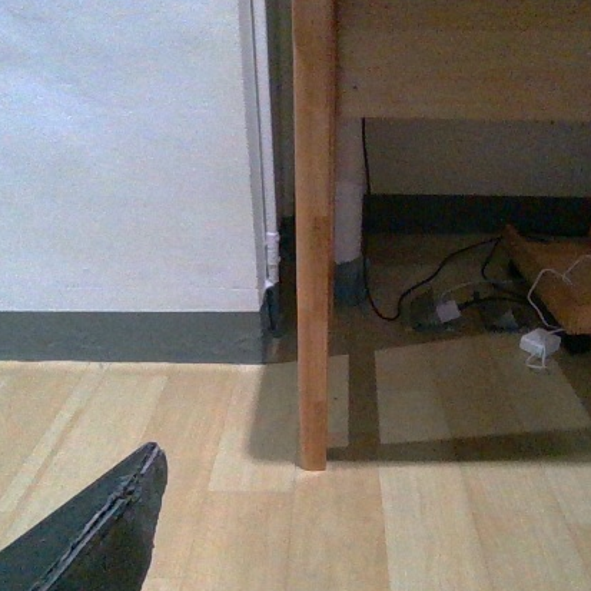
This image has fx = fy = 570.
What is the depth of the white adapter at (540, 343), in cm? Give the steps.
True span ≈ 6.8 cm
Edge pixels: (524, 335), (556, 351)
Apparent span = √((556 − 524)² + (351 − 335)²) = 36 px
Depth = focal length × true span / apparent span = 570 × 6.8 / 36 = 107.7 cm
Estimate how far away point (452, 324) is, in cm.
120.9
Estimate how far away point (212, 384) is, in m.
1.003
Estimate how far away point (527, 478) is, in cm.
82.7
